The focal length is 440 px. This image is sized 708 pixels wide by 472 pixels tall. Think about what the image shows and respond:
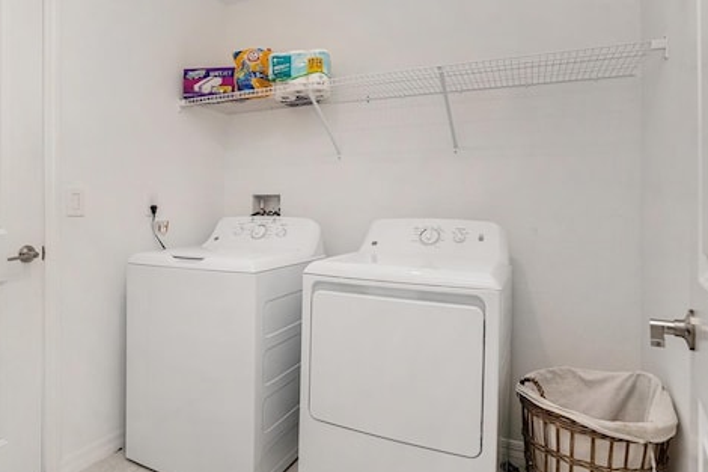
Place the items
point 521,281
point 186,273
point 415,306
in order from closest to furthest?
point 415,306 < point 186,273 < point 521,281

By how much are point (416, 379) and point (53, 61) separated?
1.92m

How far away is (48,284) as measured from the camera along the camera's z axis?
5.72ft

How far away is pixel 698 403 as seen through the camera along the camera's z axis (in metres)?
0.66

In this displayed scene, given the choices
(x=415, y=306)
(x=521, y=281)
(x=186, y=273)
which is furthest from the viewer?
(x=521, y=281)

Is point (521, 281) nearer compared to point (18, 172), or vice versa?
point (18, 172)

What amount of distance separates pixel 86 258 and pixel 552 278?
2.12 metres

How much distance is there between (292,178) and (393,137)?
648 millimetres

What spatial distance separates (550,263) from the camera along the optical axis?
6.88 ft

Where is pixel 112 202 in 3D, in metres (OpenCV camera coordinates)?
(-1.16, -0.16, 2.00)

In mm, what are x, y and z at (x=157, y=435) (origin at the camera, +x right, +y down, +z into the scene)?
(-871, 873, 1911)

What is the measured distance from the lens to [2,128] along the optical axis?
157 cm

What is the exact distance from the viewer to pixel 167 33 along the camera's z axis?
229cm

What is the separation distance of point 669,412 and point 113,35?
2.62 m

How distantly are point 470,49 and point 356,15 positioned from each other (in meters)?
0.68

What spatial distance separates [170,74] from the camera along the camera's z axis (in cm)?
232

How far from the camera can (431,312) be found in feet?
4.92

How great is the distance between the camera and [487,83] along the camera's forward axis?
2.18m

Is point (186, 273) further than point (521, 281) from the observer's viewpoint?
No

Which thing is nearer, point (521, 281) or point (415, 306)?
point (415, 306)

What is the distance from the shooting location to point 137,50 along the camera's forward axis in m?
2.11

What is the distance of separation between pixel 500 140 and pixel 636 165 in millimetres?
558

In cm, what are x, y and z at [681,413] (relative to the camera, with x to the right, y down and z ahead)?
(95, 51, 138)
